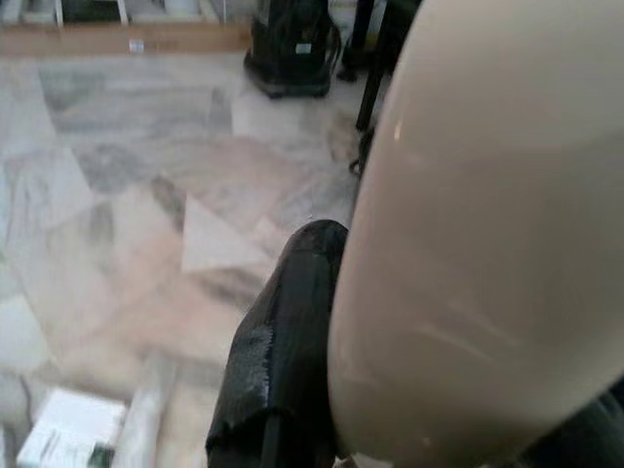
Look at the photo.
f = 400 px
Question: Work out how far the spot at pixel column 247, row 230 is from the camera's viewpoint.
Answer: Estimated at 97.8 cm.

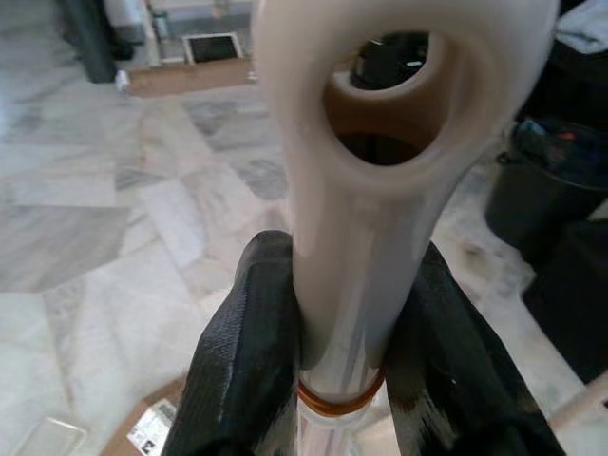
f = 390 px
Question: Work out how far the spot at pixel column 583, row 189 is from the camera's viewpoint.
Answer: Estimated at 83.5 cm.

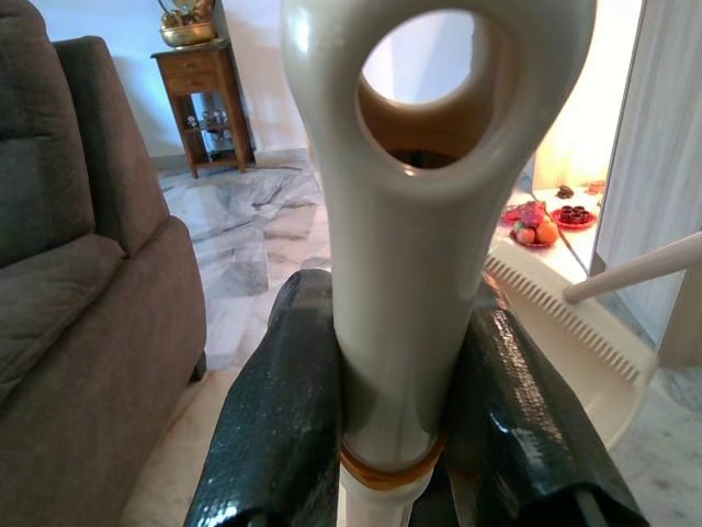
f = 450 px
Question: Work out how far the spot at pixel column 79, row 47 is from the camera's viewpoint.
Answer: Estimated at 81.6 cm.

